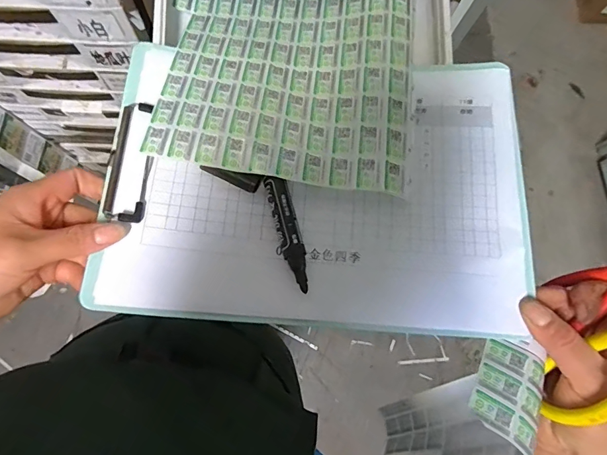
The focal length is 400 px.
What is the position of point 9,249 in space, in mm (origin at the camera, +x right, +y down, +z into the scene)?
(-184, 14, 241)

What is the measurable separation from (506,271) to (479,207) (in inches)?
1.95

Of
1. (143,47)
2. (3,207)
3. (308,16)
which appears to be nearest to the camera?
(3,207)

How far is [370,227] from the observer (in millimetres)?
307

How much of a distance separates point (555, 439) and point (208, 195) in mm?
296

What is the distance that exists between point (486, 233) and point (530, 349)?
8.3 cm

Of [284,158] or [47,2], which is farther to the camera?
[47,2]

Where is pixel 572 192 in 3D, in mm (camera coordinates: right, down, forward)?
(1000, -133, 1588)

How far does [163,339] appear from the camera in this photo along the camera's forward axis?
0.427 metres

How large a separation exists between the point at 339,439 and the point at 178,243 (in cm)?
131.3

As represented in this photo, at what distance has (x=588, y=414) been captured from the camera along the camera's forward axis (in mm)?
257

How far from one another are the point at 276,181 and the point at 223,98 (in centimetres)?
8.4

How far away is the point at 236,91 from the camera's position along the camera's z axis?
32.3 cm

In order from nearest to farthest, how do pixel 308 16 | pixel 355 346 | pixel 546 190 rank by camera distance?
pixel 308 16 → pixel 355 346 → pixel 546 190

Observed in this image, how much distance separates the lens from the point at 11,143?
23.36 inches

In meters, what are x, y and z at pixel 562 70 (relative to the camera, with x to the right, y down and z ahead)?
(1.048, -0.640, 1.726)

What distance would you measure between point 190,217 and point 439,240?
0.184 m

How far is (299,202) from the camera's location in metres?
0.311

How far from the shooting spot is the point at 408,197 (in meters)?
0.314

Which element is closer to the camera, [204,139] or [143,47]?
[204,139]

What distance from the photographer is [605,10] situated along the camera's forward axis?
163.9 centimetres

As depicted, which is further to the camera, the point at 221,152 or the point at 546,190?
the point at 546,190

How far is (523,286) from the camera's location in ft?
0.968
